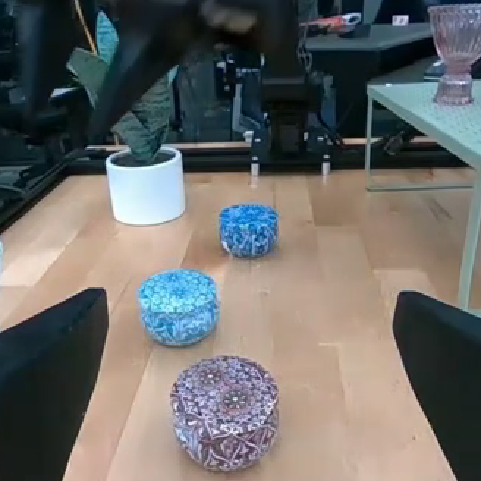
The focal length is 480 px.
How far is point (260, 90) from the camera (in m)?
0.69
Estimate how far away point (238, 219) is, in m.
0.50
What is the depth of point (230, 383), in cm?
27.9
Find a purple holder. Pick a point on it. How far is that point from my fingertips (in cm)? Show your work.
Where the fingertips would meet: at (249, 311), depth ≈ 11.0 cm
Purple holder: at (225, 390), depth ≈ 27.5 cm
Ahead = object depth − fingertip depth = 27.5 − 11.0 = 16.5 cm
Right of the fingertips ≈ 0.1 cm
Down from the fingertips ≈ 7.5 cm
Total distance = √(ahead² + right² + down²) = √(16.5² + 0.1² + 7.5²) = 18.1 cm
